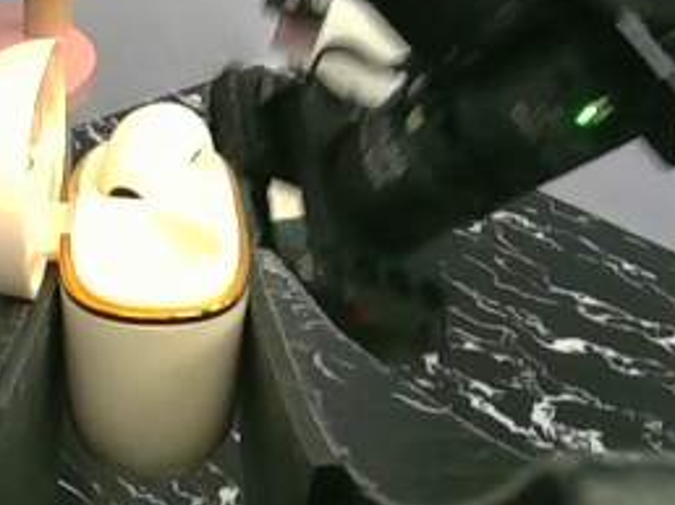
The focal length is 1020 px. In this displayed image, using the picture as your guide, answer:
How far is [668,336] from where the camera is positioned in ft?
2.574

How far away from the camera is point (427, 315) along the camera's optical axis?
1.378ft

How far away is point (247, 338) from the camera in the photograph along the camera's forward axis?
0.119m

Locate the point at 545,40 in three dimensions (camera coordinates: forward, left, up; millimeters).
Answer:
(346, -68, 70)

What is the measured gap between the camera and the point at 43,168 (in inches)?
4.55

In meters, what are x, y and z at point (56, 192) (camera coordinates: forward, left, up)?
(0.125, 0.035, 0.007)

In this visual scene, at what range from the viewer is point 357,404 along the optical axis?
0.299ft

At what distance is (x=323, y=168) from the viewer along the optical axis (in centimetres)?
39.4

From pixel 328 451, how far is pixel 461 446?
0.011m

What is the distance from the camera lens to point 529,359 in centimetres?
73.7

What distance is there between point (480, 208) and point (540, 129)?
41mm

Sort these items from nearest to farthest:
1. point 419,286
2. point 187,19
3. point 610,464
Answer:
point 610,464 < point 419,286 < point 187,19

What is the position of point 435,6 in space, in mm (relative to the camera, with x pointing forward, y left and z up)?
(330, -31, 79)

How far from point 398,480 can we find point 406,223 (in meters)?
0.322

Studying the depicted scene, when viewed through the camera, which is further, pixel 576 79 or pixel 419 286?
pixel 419 286

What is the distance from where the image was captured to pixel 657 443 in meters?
0.686

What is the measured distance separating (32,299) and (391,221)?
0.282 metres

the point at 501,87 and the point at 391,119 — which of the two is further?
the point at 391,119

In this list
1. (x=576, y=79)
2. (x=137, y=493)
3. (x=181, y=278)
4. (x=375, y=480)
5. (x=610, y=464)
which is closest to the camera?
(x=610, y=464)

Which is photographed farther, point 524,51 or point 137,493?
point 137,493

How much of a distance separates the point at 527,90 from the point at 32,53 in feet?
0.820

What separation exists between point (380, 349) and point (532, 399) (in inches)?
12.25

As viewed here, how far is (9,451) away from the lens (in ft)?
0.265
